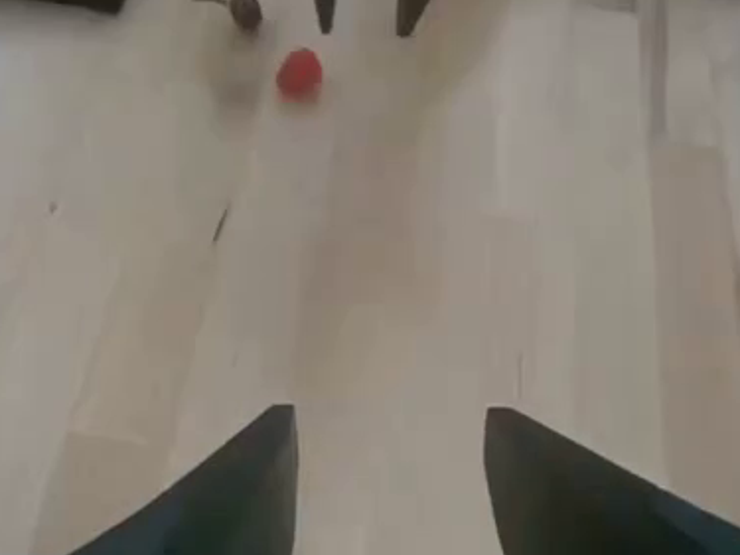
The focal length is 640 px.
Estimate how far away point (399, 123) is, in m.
0.38
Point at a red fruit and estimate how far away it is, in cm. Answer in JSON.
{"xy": [302, 66], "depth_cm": 36.8}
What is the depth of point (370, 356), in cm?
31.4
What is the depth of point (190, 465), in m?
0.28
